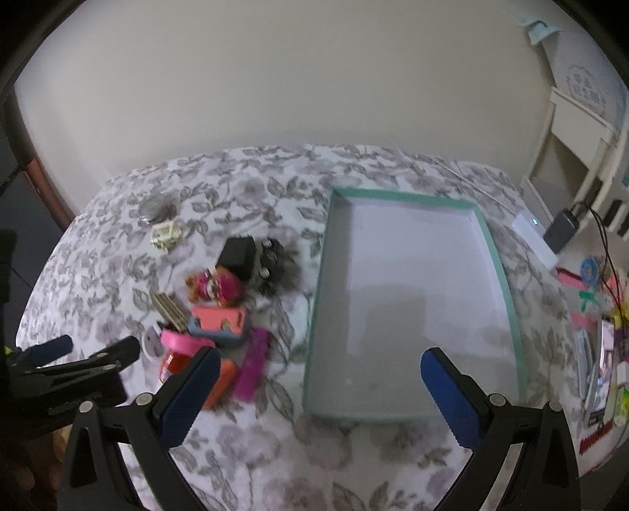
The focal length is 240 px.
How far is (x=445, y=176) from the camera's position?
1.292ft

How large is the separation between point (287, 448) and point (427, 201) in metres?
0.362

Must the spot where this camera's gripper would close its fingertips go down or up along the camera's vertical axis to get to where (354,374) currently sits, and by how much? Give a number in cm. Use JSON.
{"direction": "down", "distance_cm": 5.8}

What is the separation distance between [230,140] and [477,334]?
0.636 m

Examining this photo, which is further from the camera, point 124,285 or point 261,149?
point 261,149

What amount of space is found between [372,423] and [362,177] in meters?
0.375

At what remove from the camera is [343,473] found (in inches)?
6.50

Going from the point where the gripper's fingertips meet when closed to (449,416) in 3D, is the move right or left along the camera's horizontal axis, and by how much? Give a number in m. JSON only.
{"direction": "right", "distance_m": 0.049}

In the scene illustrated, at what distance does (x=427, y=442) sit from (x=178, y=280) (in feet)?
1.177

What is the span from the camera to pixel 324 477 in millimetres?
164

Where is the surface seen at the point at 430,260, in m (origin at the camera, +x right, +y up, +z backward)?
(0.143, 0.022, -0.286)

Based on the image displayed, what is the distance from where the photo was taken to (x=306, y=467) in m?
0.170

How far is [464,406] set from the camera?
6.3 centimetres

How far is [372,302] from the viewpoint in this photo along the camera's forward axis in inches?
10.25

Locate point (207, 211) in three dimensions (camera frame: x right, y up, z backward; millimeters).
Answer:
(-194, 114, -378)

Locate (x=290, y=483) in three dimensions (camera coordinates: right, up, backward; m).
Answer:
(-0.026, -0.190, -0.161)

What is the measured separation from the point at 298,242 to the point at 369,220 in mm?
104

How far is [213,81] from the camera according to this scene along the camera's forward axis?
0.382 m

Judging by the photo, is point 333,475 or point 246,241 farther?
point 246,241

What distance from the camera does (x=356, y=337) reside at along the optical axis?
240 millimetres

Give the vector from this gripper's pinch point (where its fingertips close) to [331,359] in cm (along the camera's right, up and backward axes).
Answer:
(1.1, -4.5, -10.0)

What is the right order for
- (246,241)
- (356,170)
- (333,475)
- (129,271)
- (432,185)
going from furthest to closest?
(356,170)
(432,185)
(129,271)
(246,241)
(333,475)

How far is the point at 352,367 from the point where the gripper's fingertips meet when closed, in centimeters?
11.2

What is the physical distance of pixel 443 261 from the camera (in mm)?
284

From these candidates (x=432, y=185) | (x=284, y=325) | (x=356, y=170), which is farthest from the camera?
(x=356, y=170)

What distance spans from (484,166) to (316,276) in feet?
1.585

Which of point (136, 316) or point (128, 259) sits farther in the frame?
point (128, 259)
